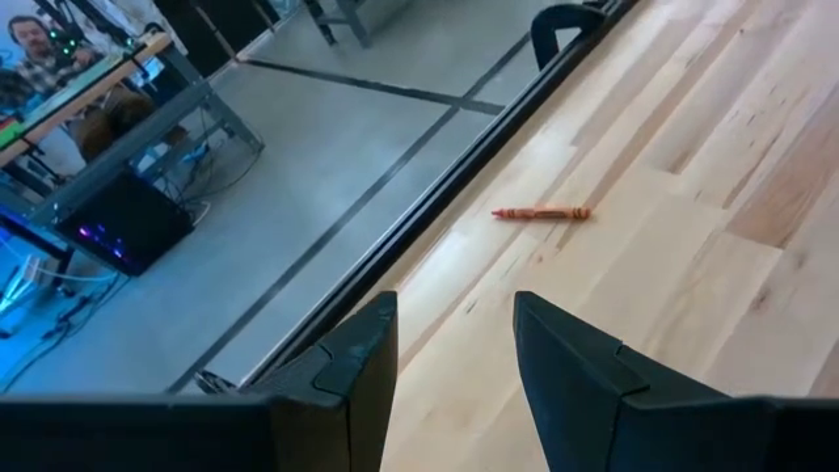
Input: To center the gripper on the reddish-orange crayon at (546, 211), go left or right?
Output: Looks like right.
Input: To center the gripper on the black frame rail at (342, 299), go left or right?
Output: Looks like left.
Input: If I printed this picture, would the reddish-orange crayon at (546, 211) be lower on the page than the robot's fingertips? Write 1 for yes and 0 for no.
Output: 0.
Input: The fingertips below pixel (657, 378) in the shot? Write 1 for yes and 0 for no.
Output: 0.
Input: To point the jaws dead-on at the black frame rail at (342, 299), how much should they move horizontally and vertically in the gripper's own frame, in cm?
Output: It's 8.9 cm left and 14.3 cm down.
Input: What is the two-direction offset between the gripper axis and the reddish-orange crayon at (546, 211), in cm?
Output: You'd move 10.3 cm right and 5.5 cm down.
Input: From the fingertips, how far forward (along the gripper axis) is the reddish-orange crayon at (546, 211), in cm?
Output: That'd be 28.3 cm.
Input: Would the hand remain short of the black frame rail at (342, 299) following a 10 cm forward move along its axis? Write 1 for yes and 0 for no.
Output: 1
